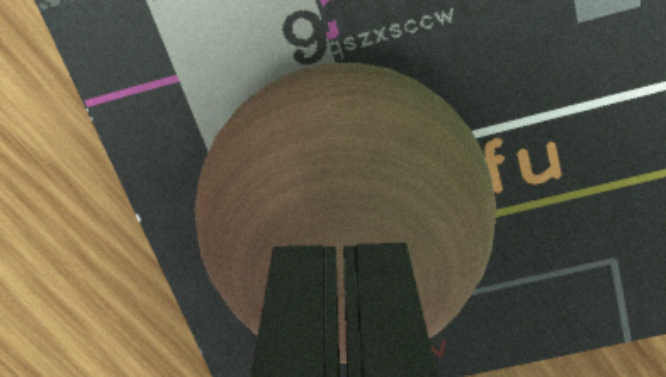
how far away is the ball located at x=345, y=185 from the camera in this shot 14.2cm
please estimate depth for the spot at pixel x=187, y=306 21.7cm
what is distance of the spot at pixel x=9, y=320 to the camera 24.3cm
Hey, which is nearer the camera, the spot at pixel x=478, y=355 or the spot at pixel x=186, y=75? the spot at pixel x=186, y=75
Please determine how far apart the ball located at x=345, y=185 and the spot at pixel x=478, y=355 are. 10.0cm
